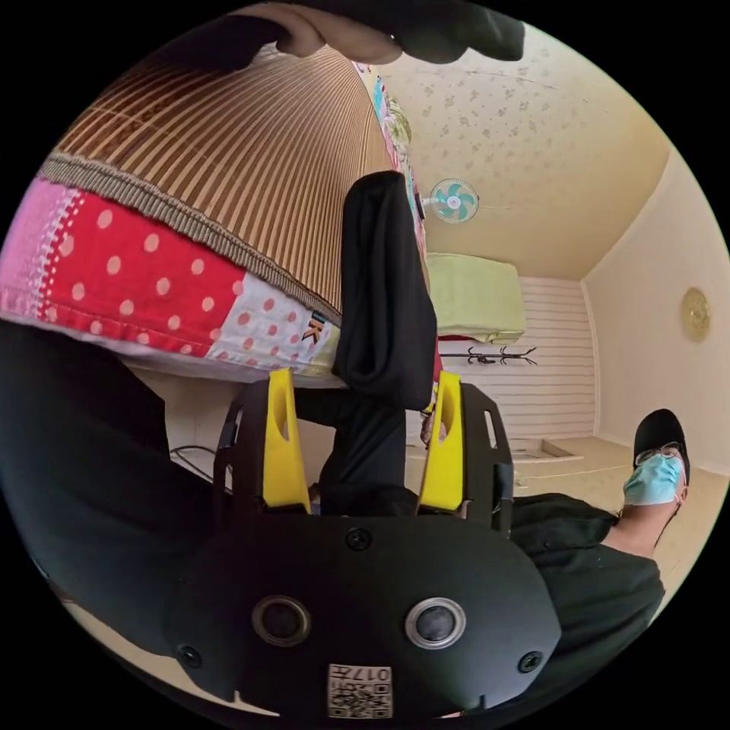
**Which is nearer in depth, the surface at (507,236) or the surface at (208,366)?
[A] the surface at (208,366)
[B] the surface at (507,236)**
[A]

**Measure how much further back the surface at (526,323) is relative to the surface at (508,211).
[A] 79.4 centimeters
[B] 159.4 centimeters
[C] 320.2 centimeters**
[A]

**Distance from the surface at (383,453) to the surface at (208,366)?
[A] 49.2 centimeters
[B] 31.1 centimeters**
[A]

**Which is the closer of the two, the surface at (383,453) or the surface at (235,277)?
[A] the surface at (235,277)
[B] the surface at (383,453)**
[A]

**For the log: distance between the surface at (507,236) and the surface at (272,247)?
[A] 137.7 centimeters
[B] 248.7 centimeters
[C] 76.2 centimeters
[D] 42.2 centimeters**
[B]

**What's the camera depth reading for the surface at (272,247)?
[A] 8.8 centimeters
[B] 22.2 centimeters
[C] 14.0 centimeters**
[C]

